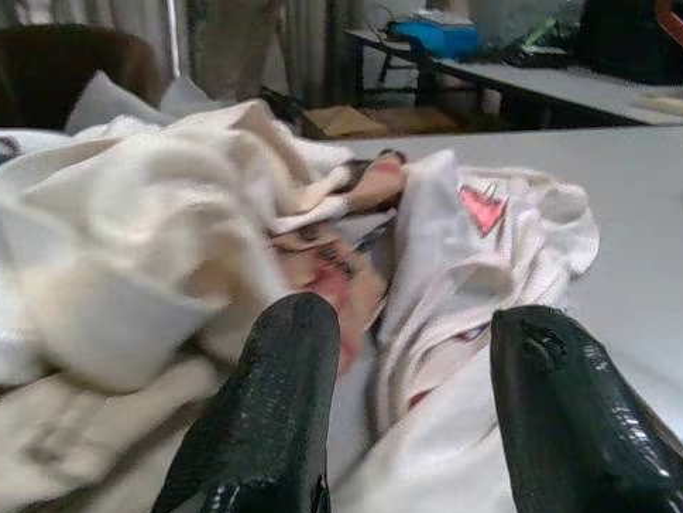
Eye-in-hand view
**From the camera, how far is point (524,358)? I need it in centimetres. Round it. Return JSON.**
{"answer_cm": 8}

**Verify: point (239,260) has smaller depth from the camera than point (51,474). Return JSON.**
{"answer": false}

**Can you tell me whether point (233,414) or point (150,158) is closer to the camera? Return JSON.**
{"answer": "point (233,414)"}

